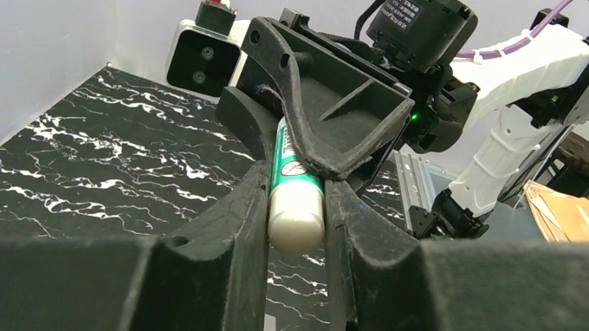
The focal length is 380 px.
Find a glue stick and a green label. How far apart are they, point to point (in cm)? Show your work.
Glue stick: at (295, 227), depth: about 11.0 cm
Green label: at (288, 168), depth: about 12.8 cm
Difference in the image plane: about 1.6 cm
Depth difference = 12.8 - 11.0 = 1.8 cm
Total distance = sqrt(difference in the image plane^2 + depth difference^2) = sqrt(1.6^2 + 1.8^2) = 2.4 cm
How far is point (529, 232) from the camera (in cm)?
86.8
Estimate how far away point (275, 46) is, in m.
0.195
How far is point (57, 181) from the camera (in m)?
0.558
